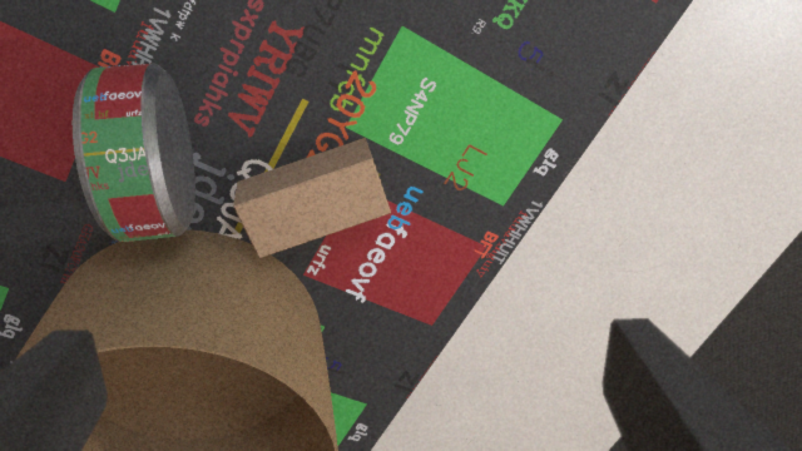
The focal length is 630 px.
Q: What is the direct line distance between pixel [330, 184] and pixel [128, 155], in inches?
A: 4.3 in.
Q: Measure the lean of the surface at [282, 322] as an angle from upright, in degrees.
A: 2 deg.
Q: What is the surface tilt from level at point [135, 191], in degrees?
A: 1 deg.
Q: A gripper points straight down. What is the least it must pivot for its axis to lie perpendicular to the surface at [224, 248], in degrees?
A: 87 deg.
